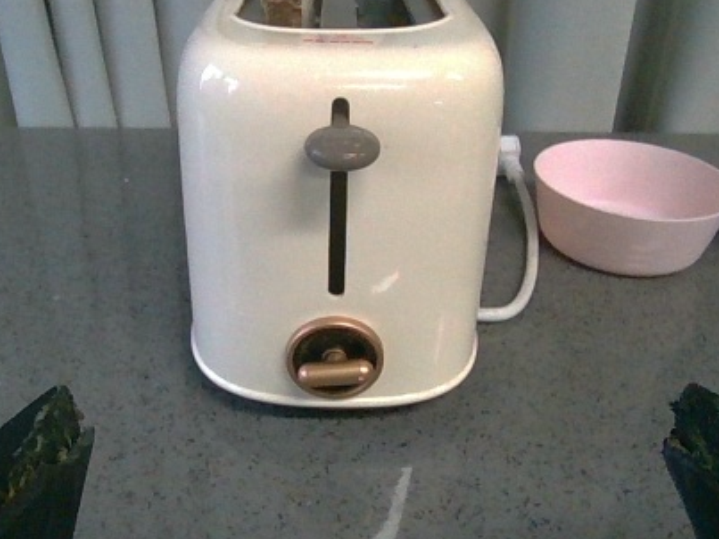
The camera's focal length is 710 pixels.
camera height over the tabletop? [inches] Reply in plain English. The camera is at 8.6 in.
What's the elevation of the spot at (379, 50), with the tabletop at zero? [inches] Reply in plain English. Its height is 6.3 in.
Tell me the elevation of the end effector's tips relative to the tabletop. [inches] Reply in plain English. The drop is 5.9 in.
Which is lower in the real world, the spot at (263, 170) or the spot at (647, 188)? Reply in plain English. The spot at (647, 188) is lower.
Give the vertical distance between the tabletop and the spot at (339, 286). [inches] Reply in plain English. It's 2.9 in up.
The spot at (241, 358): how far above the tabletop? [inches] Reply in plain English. It's 1.4 in up.
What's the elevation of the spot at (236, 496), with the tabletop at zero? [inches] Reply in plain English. It's 0.0 in up.
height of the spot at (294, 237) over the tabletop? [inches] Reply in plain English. Its height is 3.8 in.
